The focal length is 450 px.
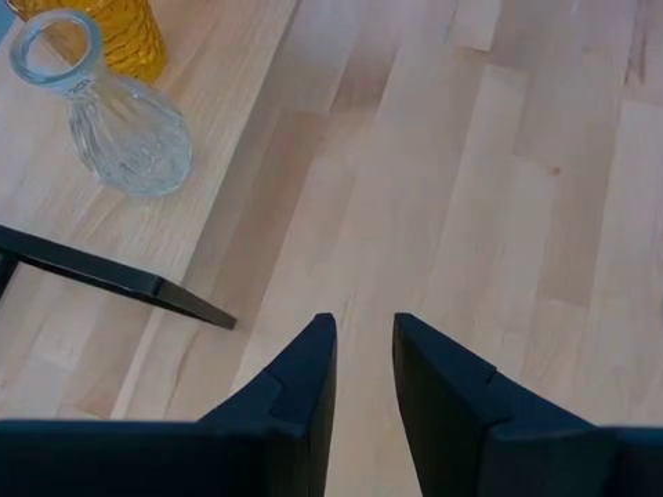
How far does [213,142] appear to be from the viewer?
0.950 ft

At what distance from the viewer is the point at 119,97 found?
206 mm

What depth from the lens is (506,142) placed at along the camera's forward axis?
45.0 centimetres

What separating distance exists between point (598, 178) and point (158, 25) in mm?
412

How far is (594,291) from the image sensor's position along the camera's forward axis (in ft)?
1.334

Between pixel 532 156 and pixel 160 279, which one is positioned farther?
pixel 532 156

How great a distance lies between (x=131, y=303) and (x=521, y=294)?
1.170ft

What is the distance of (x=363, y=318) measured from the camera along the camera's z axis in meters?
0.403

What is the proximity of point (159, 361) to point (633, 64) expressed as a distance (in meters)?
0.560

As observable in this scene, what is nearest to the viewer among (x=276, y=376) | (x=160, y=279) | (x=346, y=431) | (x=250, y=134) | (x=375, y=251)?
(x=276, y=376)

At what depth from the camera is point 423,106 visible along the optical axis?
0.463 meters

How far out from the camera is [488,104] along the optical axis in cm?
46.3

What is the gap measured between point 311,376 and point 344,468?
0.338m

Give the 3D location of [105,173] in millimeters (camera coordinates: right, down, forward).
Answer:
(-119, -40, 231)

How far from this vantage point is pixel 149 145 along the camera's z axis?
23.3cm

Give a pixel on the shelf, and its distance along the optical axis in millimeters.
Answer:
[55, 207], 277 millimeters

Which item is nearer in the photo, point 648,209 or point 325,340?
point 325,340

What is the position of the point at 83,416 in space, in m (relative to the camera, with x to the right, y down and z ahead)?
(-0.217, 0.147, 0.380)
